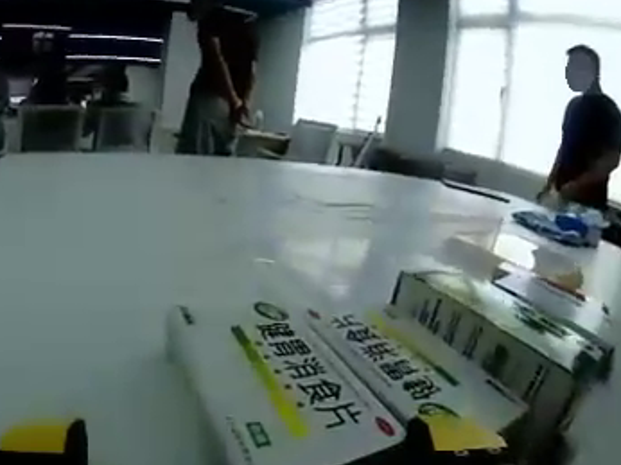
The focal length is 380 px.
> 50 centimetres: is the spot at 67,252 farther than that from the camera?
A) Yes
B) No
B
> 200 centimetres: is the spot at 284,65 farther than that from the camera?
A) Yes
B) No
A
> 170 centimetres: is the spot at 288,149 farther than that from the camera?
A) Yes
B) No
A
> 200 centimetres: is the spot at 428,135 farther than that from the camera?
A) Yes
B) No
A
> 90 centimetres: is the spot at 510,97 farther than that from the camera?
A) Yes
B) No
A
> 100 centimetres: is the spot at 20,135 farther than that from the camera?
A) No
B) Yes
B
